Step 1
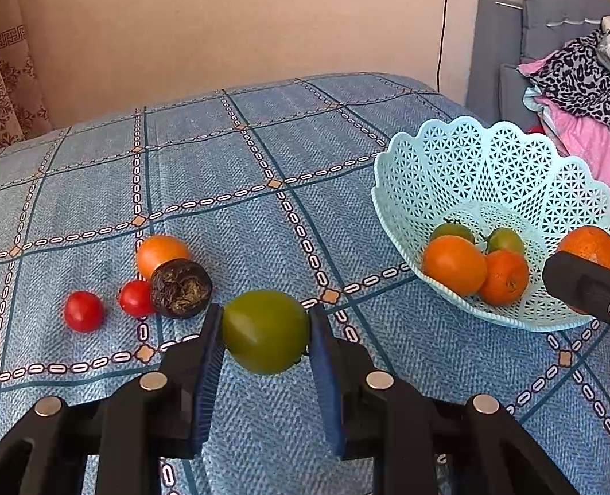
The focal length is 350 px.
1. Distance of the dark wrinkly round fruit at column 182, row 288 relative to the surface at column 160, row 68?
40.6 inches
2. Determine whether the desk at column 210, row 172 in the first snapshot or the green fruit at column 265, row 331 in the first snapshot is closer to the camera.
the green fruit
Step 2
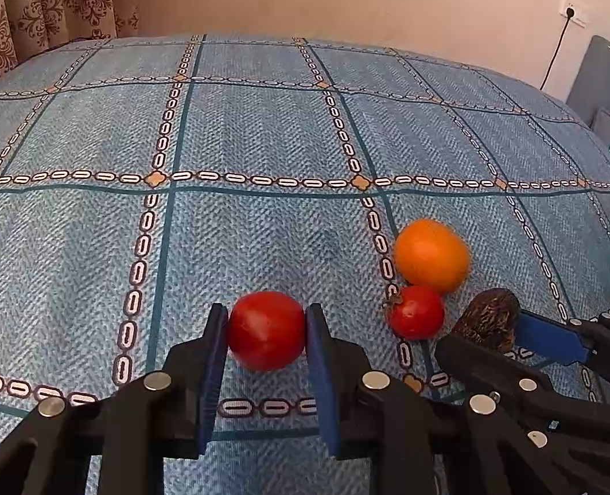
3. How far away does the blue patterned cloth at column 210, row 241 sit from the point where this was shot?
6.8 inches
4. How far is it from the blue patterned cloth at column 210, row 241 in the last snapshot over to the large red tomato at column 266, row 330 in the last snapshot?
3.0 inches
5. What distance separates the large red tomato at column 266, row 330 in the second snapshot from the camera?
4.5 inches
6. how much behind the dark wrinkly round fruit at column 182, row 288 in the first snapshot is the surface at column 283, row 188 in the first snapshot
4.5 inches
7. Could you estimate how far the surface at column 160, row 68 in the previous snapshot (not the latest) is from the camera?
37.6 inches
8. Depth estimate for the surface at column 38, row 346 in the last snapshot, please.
4.7 inches
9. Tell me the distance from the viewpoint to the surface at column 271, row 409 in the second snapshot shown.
5.1 inches
